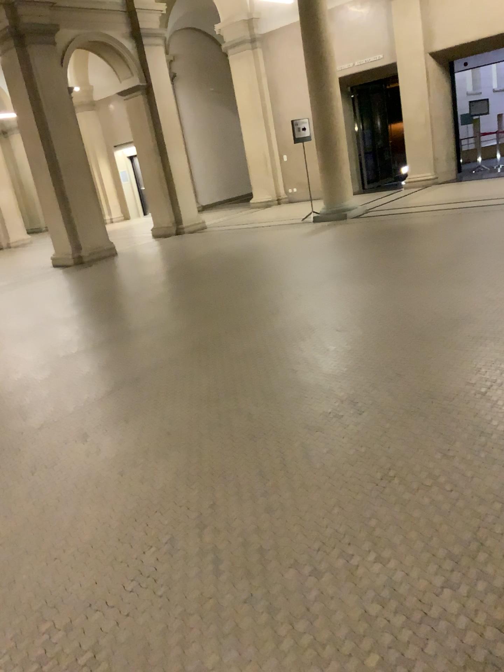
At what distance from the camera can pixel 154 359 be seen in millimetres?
4297

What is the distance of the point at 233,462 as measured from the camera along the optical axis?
8.66 feet

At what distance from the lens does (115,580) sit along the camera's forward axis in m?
2.01

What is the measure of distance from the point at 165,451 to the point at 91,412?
90 centimetres

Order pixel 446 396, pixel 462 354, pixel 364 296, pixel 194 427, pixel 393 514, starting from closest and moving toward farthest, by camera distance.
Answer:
pixel 393 514
pixel 446 396
pixel 194 427
pixel 462 354
pixel 364 296

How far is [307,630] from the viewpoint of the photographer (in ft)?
5.42

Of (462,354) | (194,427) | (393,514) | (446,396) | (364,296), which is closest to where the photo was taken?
(393,514)

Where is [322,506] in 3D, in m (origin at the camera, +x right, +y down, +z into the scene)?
(0.28, 0.70, 2.20)

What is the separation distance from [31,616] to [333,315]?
3.19 m

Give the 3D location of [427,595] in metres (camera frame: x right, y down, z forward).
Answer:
(0.53, 0.81, 1.69)

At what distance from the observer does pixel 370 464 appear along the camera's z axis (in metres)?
2.41

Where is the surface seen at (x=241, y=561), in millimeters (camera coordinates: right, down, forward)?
(-33, 823, 1980)

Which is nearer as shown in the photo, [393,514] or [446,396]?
[393,514]

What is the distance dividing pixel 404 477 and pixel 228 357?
198 centimetres

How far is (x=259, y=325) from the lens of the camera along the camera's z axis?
4629mm

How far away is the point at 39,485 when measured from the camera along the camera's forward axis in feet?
9.08

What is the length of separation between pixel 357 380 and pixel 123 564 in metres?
1.71

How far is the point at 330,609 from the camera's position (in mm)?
1708

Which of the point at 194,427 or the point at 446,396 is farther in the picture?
the point at 194,427

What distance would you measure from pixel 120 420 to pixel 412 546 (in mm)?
1970

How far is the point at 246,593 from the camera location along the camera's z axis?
1.83 m

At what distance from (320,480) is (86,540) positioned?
985 millimetres
